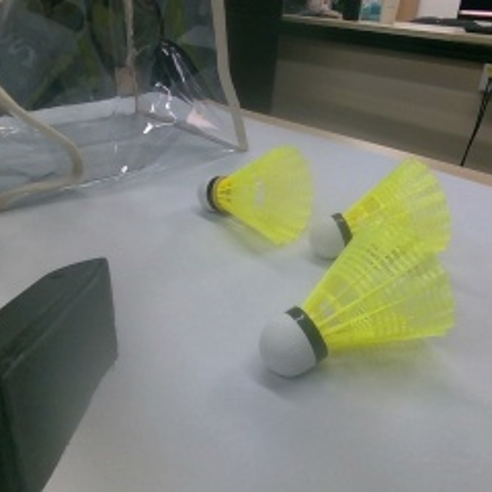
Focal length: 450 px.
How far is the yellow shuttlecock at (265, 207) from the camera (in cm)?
30.5
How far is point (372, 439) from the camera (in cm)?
17.1
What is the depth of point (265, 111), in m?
1.431
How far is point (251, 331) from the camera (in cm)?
22.1
